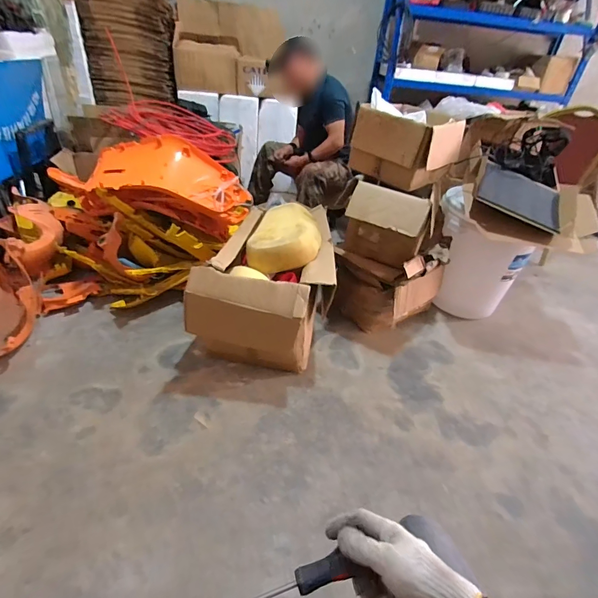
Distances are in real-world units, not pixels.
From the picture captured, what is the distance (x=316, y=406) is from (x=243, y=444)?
0.298 m

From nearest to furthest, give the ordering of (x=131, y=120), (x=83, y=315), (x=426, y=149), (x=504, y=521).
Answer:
(x=504, y=521) → (x=426, y=149) → (x=83, y=315) → (x=131, y=120)

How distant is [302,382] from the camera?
136.4cm

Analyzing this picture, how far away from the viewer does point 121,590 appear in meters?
0.818

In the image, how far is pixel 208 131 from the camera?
200.7 cm

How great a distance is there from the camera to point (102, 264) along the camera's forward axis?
1.559 m

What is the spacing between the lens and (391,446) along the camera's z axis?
1.167 m

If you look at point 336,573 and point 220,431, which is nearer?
point 336,573

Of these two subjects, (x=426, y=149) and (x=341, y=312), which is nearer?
(x=426, y=149)

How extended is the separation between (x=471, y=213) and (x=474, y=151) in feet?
1.674

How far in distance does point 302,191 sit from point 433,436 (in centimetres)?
143.4

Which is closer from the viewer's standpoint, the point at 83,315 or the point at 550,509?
the point at 550,509

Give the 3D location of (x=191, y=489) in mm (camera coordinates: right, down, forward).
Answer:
(-299, 529, 993)

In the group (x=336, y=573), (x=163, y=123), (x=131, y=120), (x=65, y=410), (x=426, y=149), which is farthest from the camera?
(x=163, y=123)

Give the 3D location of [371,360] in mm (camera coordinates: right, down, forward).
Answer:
(303, 260, 1499)

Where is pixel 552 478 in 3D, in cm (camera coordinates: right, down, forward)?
(82.9, 58.8, 116.7)

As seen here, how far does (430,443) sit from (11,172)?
2152mm

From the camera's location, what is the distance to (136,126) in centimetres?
171.4

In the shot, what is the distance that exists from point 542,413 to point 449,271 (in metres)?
0.719

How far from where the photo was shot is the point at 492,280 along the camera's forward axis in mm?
1605

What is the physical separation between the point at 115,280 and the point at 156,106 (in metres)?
1.178

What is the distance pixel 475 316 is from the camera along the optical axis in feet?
5.576

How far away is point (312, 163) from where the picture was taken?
2053mm
